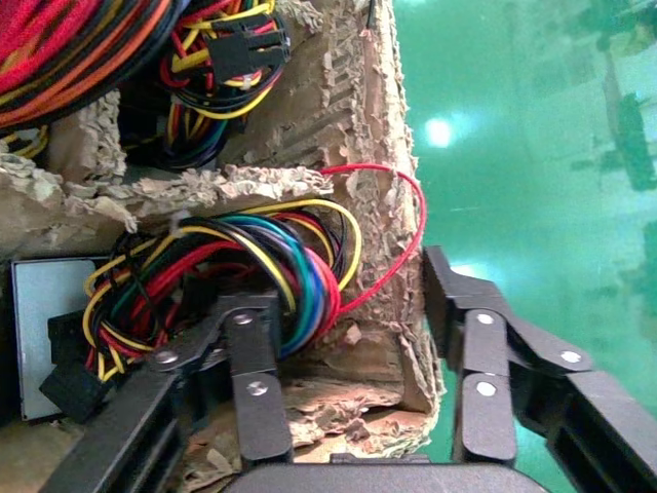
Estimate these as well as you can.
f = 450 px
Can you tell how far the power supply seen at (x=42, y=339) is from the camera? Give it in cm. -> The depth is 16.9 centimeters.
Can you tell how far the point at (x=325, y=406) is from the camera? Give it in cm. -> The depth is 14.8 centimeters.
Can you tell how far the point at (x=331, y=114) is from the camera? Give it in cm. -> The depth is 17.9 centimeters.
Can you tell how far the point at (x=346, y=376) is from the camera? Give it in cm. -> The depth is 17.8 centimeters.
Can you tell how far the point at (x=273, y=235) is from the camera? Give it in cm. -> The depth is 13.8 centimeters.
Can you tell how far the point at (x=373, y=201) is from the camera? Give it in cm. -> The depth is 16.8 centimeters.
